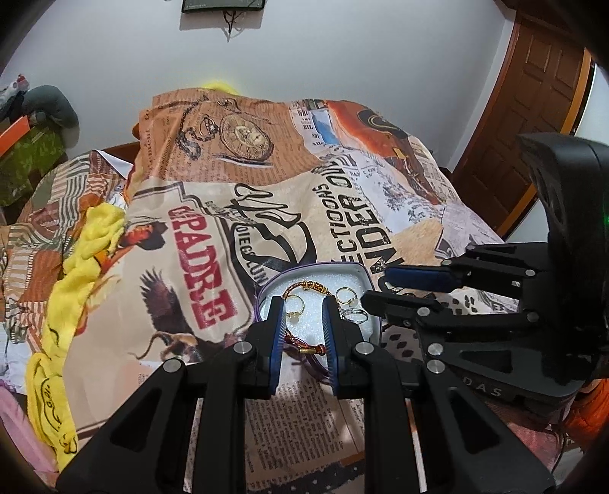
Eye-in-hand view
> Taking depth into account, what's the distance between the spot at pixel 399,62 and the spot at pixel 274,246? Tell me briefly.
Approximately 156.7 centimetres.
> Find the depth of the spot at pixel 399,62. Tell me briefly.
Approximately 106.0 centimetres.
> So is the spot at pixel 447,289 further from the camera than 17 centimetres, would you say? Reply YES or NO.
NO
